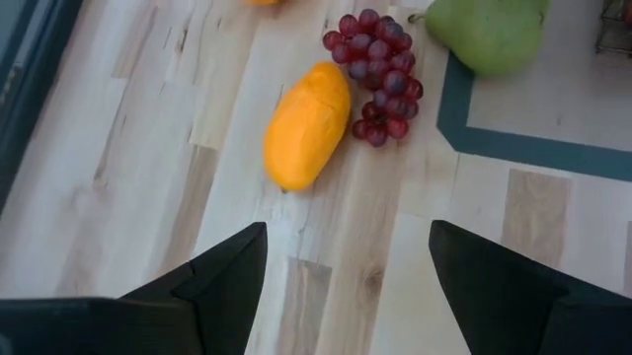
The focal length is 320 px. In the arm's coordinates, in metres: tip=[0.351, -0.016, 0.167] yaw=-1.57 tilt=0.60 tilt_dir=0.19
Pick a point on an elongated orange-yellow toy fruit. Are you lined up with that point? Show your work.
Elongated orange-yellow toy fruit: pixel (307, 125)
Going straight down, the gripper lands at: (357, 250)
Error right in the image ≈ -0.036 m
Error up in the image ≈ 0.098 m
Image right, in the arm's axes = (cos(yaw), sin(yaw)) = (cos(-1.57), sin(-1.57)) = (0.001, -1.000)
Image up, in the arm's axes = (-sin(yaw), cos(yaw)) = (1.000, 0.001)
Move = error right × image right + error up × image up = -0.036 × (0.001, -1.000) + 0.098 × (1.000, 0.001) = (0.098, 0.036) m
New position = tip + move = (0.351, -0.016) + (0.098, 0.036) = (0.449, 0.020) m
Distance to move = √(0.098² + 0.036²) = 0.104 m
Lined up (within 0.02 m)? 0.104 ≥ 0.02, so no
